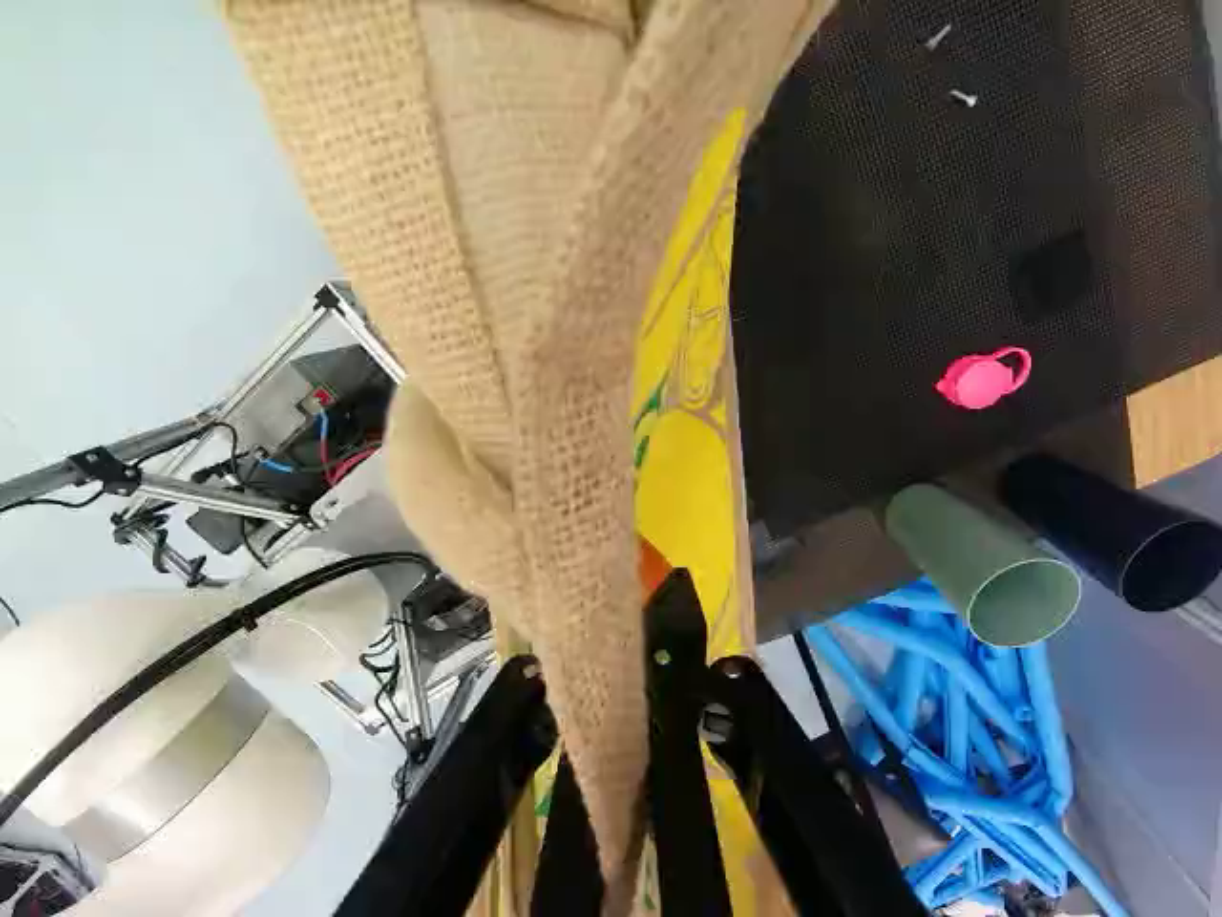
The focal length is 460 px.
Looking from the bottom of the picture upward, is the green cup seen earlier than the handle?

Yes

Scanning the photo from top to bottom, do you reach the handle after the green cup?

No

